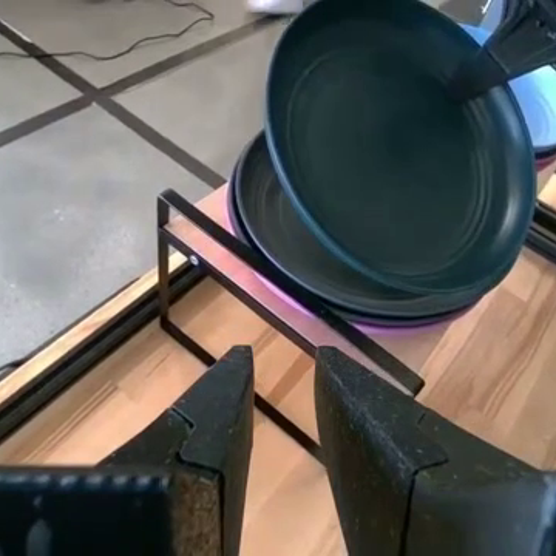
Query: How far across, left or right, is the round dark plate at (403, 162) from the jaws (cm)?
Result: Probably 9.9 centimeters right.
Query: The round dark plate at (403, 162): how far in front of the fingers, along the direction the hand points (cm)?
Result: Around 25.7 centimeters to go.
